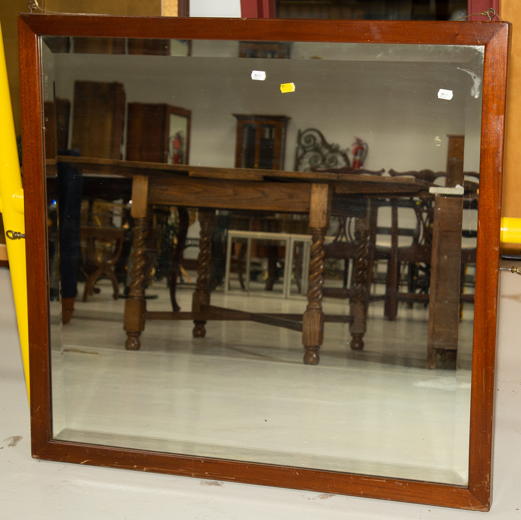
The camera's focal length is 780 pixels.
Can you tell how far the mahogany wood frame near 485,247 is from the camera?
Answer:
around 1178mm
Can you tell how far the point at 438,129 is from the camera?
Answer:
around 1229mm
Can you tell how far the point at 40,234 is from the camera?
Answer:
around 1288mm
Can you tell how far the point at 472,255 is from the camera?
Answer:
around 1190mm
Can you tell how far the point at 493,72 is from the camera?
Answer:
around 1155mm
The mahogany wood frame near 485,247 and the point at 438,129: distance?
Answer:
around 201mm
